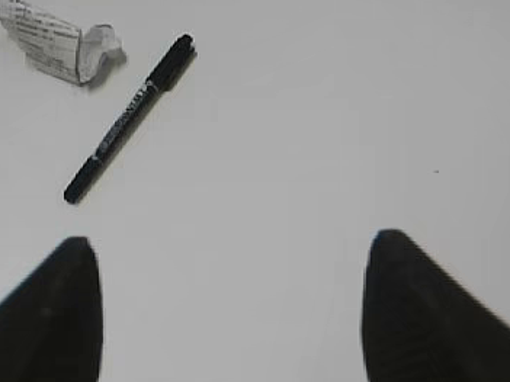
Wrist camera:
> Align with the waste paper at (54, 37): left or right?
[1] left
[2] right
1
> Would the gripper still be short of the waste paper at (54, 37) after advancing 18 cm in the direction it points?
[1] Yes
[2] No
1
> Check the distance from my fingertips to the pen at (128, 118).
[1] 30.7 cm
[2] 63.4 cm
[3] 14.9 cm
[4] 130.9 cm
1
